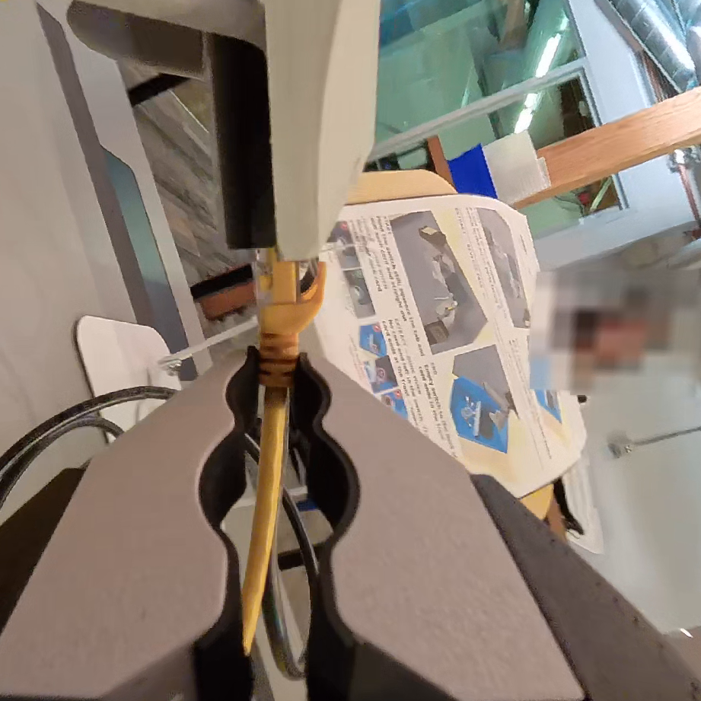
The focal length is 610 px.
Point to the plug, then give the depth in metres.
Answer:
(287, 293), 0.119 metres

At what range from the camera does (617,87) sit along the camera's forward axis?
13.610 ft

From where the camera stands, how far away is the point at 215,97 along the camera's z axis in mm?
106

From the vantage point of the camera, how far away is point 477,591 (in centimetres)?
7.5

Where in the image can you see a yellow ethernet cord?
(274,362)

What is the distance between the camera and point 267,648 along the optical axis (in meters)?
0.601

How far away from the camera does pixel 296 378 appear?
0.131 meters

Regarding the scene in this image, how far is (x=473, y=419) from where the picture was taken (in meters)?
0.552

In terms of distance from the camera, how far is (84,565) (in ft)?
0.236

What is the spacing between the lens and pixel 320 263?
12.9cm
